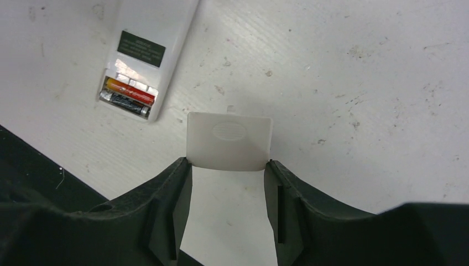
To slide the battery at pixel (x=129, y=105) away from the centre of the photo, which side of it should I push, left or right?
Answer:
right
Is the battery at pixel (x=129, y=105) farther from the right or left edge of the photo?
Answer:
right
